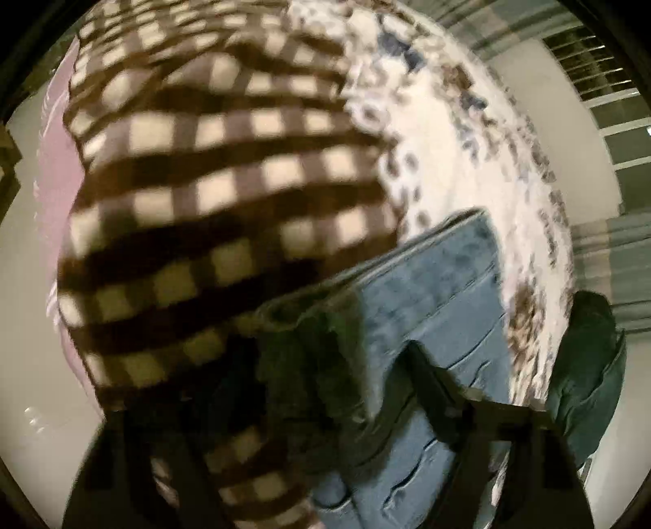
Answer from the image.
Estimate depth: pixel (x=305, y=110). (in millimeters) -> approx. 135mm
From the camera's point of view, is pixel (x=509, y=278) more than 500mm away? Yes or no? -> no
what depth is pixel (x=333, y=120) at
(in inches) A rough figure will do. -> approx. 6in
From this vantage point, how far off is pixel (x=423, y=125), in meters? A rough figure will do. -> approx. 0.21m
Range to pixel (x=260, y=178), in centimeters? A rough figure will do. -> approx. 12cm
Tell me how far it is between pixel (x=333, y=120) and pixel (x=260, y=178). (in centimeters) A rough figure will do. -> approx. 7cm
